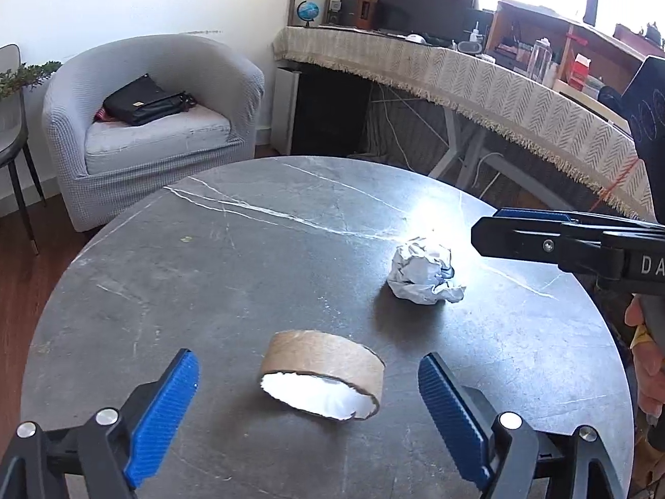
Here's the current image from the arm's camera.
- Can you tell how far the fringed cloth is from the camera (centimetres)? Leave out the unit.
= 68.5
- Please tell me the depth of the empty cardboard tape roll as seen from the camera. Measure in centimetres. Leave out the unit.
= 11.5
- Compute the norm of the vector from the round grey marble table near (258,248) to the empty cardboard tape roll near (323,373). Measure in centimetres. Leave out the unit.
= 13.1
